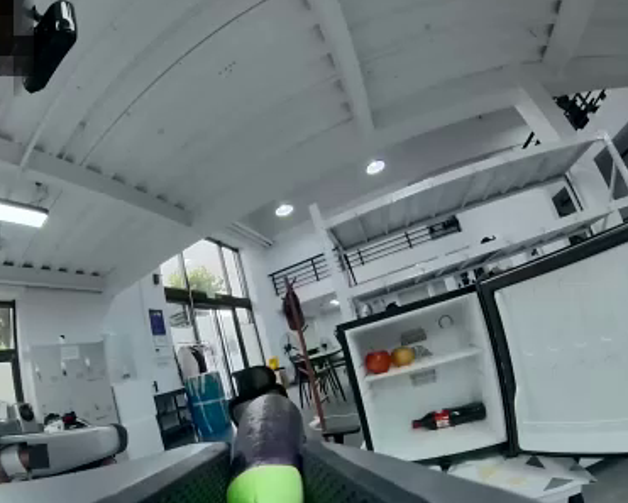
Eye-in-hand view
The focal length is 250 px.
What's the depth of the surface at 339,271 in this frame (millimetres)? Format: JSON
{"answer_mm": 1420}
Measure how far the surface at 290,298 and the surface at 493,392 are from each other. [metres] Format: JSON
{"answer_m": 1.283}
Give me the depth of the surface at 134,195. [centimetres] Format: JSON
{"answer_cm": 189.0}
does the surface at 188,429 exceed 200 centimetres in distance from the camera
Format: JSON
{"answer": true}
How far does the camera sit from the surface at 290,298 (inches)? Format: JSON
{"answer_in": 66.0}
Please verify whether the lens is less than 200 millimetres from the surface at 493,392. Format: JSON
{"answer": false}
